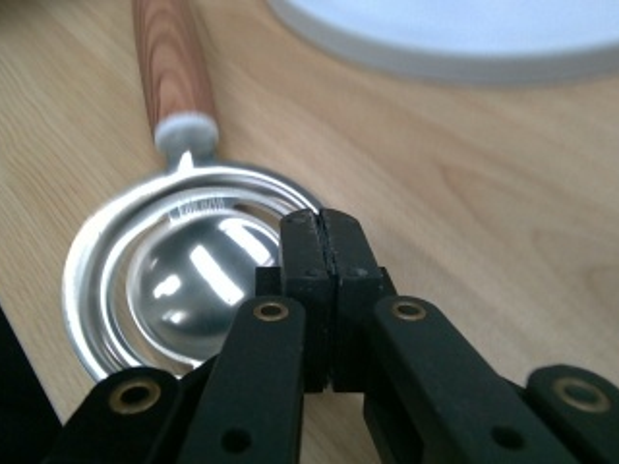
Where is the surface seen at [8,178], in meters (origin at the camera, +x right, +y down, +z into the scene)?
(-0.114, -0.020, 0.153)

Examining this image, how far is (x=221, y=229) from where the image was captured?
0.110 metres

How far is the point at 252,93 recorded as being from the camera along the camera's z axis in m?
0.152

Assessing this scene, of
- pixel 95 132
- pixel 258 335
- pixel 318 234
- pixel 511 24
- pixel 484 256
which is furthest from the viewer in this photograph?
pixel 95 132

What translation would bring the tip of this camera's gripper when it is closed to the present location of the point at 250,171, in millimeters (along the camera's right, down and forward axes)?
(-21, -24, 5)

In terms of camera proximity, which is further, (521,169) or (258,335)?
(521,169)

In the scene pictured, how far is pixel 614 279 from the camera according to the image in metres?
0.107

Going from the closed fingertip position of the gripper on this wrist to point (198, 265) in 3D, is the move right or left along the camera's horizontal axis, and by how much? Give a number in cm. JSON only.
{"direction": "left", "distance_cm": 3.2}

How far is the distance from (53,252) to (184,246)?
0.059m

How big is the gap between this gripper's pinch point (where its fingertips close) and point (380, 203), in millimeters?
26

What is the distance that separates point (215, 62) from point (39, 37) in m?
0.096

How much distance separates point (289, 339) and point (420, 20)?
0.403ft

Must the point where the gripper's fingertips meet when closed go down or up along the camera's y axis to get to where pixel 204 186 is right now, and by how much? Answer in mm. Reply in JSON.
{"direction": "up", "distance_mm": 20}

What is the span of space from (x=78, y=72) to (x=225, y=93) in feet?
0.235

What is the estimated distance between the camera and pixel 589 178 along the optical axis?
119 mm

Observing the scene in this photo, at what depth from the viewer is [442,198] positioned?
0.404 ft

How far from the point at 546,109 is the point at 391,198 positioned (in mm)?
56

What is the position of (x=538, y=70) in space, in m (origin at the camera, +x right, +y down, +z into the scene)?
(0.070, -0.050, 0.131)

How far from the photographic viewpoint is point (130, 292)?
0.104 metres

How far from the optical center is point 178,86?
0.136m

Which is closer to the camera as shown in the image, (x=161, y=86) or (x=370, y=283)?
(x=370, y=283)

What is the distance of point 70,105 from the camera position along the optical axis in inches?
6.52

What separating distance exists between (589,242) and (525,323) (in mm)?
29

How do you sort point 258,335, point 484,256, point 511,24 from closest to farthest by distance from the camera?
1. point 258,335
2. point 484,256
3. point 511,24

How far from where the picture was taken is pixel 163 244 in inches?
4.35

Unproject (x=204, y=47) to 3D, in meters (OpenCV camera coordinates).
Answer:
(-0.043, -0.075, 0.168)

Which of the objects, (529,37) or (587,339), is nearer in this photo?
(587,339)
